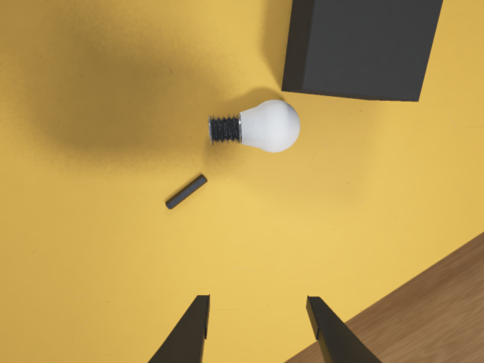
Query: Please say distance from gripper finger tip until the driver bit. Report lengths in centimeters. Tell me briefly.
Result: 14.7 centimetres, roughly.
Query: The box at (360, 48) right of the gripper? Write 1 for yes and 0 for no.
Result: 1
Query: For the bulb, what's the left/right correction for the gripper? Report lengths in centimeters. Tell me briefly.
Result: From here, 0.7 centimetres to the right.
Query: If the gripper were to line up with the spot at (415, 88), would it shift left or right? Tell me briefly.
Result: From what I can see, right.
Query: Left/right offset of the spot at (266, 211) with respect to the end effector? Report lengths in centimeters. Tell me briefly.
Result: Around 1.9 centimetres to the right.
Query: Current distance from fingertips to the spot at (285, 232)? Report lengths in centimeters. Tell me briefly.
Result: Roughly 15.4 centimetres.
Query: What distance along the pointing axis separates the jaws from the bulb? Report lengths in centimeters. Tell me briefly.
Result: 11.0 centimetres in the pointing direction.
